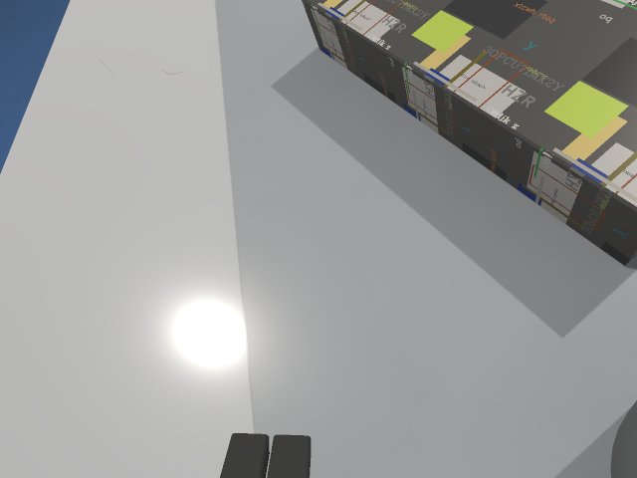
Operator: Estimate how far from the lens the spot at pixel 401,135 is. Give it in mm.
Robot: Around 185 millimetres.
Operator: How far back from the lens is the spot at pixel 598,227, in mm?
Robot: Around 136 millimetres.
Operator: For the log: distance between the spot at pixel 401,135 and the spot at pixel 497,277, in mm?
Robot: Around 71 millimetres.
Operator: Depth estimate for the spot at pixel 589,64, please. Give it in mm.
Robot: Around 139 millimetres.
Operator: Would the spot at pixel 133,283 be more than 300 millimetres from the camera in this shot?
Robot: No.
